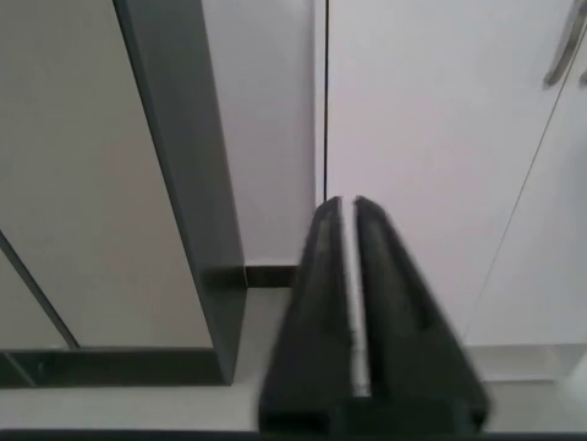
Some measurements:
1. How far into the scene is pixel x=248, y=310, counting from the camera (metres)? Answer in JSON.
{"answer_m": 0.90}
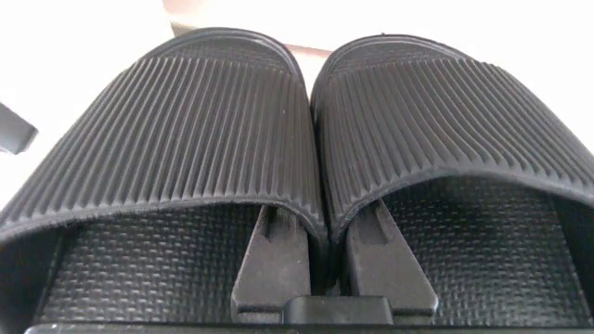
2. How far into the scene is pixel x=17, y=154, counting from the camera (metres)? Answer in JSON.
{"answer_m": 0.30}
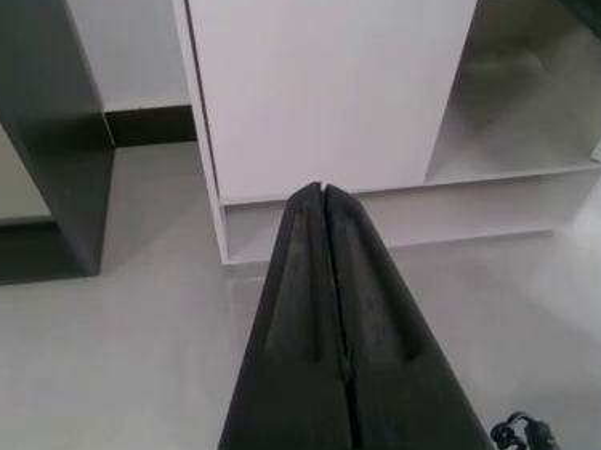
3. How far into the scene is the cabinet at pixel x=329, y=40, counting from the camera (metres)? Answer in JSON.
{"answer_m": 0.44}
